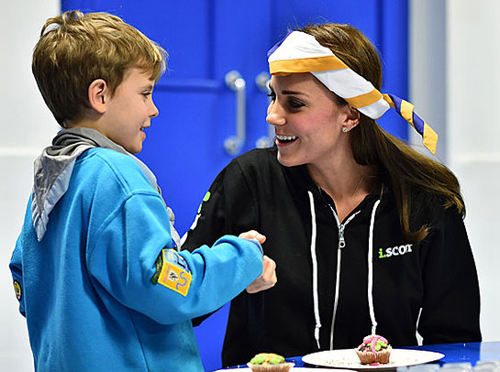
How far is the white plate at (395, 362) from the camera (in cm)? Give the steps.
Endpoints: (301, 359), (444, 357)
Actual span ~ 23.3 cm
Span in pixels = sqrt((444 - 301)**2 + (359 - 357)**2) = 143 px
Focal length ~ 3260 px
Distance = focal length * actual span / span in pixels = 3260 * 23.3 / 143 = 531.2 cm
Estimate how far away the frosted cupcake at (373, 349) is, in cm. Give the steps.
Endpoints: (356, 349), (391, 349)
Actual span ~ 5.7 cm
Span in pixels = 391 - 356 = 35 px
Distance = focal length * actual span / span in pixels = 3260 * 5.7 / 35 = 530.9 cm
